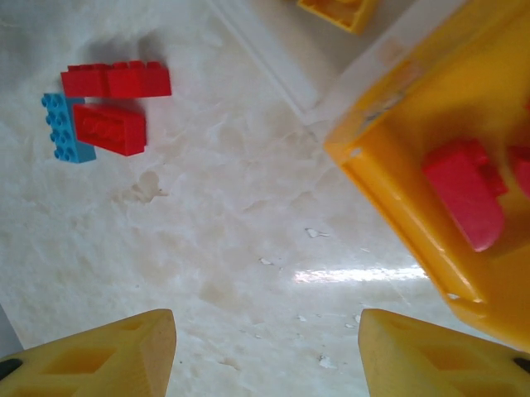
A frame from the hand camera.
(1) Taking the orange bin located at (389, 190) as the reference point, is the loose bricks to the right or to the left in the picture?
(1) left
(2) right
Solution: (1) left
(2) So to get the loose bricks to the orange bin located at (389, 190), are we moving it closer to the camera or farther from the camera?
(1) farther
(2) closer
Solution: (2) closer
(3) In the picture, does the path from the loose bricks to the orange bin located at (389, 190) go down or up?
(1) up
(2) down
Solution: (2) down
